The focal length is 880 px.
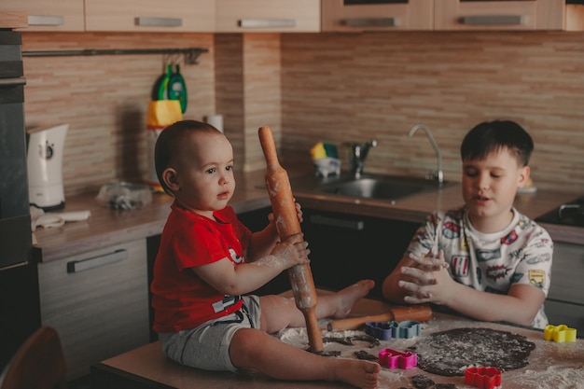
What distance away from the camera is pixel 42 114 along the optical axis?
319 centimetres

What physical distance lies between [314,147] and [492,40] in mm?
851

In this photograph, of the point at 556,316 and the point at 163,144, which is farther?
the point at 556,316

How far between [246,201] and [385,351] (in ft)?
4.85

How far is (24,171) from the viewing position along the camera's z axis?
8.11 ft

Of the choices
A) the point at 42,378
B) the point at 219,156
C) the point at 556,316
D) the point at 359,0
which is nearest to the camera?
the point at 42,378

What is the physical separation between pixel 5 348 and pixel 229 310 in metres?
0.96

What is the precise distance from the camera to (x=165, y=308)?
1.85 meters

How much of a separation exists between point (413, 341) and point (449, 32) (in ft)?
6.16

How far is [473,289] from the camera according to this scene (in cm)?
206

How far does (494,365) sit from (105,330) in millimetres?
1425

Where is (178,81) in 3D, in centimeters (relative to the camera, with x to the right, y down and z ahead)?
(-46, -46, 361)

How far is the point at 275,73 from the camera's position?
3.95 metres

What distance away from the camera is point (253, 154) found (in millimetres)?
3840

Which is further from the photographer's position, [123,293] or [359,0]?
[359,0]

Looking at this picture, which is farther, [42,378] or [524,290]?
[524,290]

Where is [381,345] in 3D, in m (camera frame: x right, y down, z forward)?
(0.19, 0.32, 1.87)

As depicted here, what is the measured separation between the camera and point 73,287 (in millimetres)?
2641

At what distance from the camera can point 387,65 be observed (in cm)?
366

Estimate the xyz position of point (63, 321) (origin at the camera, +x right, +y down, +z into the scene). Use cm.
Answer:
(-68, 38, 263)

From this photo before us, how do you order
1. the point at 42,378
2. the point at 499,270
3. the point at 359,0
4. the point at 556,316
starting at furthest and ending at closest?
1. the point at 359,0
2. the point at 556,316
3. the point at 499,270
4. the point at 42,378

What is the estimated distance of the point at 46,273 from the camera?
256cm

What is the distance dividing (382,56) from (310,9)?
416mm
